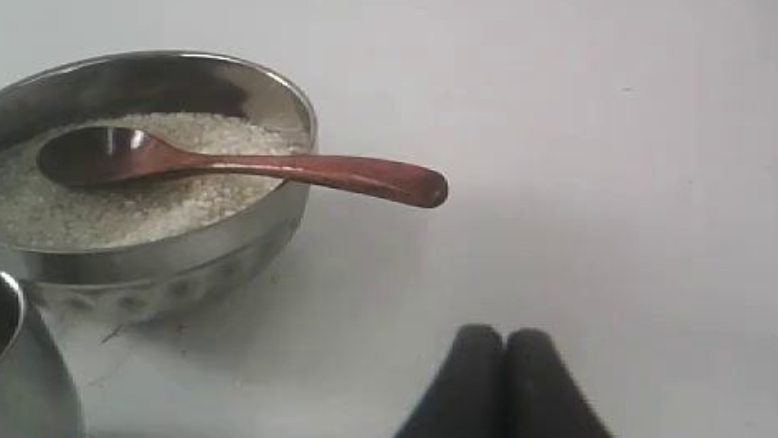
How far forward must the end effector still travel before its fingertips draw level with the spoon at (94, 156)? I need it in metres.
0.217
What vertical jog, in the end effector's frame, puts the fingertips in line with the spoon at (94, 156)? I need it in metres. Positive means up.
-0.040
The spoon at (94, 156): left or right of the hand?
left
